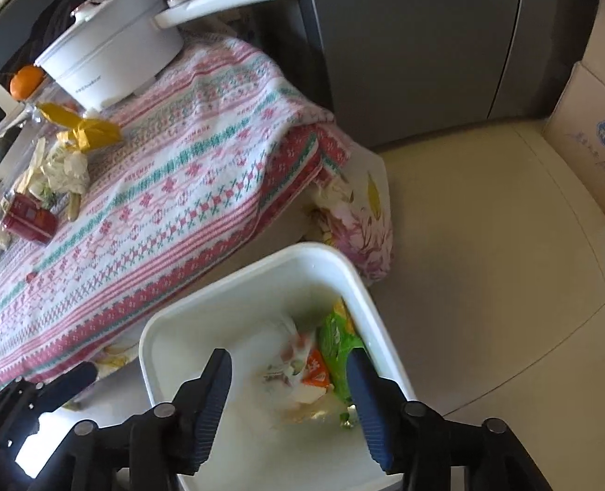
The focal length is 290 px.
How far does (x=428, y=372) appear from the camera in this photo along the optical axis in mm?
412

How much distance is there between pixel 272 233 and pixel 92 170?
0.268m

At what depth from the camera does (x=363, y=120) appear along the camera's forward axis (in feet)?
1.581

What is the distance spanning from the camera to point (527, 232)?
474 millimetres

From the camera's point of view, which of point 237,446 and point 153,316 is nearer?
point 153,316

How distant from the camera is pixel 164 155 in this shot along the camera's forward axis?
269 mm

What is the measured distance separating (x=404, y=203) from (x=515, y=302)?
11.67 inches

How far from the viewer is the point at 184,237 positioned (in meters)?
0.215

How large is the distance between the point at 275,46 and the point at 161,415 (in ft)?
2.457

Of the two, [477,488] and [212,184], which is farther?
[212,184]

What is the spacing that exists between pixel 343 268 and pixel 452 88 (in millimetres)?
475

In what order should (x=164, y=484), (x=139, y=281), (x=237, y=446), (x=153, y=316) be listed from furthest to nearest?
(x=237, y=446)
(x=153, y=316)
(x=139, y=281)
(x=164, y=484)

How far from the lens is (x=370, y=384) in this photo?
0.290 feet

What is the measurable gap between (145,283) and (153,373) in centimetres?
9.4

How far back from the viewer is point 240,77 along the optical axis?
0.980 ft

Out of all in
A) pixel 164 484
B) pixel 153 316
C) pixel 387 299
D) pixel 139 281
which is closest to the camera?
pixel 164 484

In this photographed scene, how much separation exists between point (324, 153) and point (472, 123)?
0.596 m

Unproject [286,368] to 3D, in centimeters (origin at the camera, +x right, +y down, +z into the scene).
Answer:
(-2.1, 16.4, 35.8)

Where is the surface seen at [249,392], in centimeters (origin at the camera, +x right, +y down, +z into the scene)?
(-7.4, 20.3, 35.7)

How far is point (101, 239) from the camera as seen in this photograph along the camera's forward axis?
0.242 m

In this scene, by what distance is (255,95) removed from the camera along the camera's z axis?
10.85 inches

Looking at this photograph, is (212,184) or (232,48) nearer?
(212,184)

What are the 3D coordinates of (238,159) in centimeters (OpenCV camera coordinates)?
(-5.1, -7.1, 22.5)
